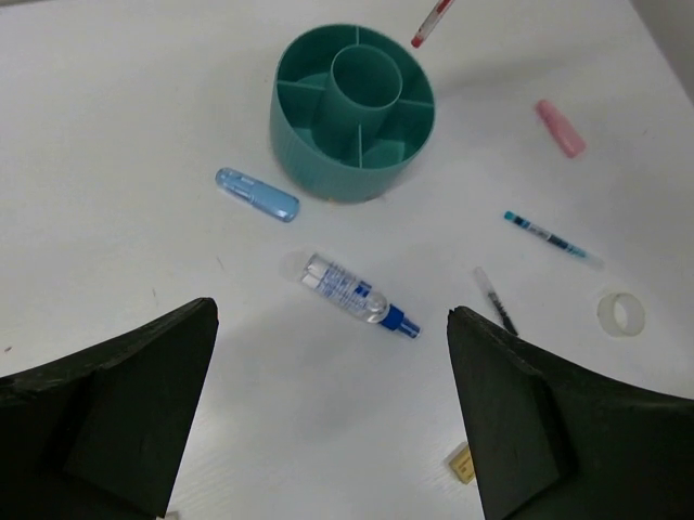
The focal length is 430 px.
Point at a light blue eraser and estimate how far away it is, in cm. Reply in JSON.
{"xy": [273, 200], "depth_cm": 41.9}
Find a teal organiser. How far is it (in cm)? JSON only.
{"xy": [348, 65], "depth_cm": 36.9}
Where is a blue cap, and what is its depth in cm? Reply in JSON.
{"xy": [394, 322], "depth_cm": 41.2}
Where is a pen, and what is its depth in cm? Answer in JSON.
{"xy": [480, 276], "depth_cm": 47.3}
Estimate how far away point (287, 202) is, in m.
0.422
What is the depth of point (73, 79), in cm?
40.9
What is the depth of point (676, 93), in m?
0.635
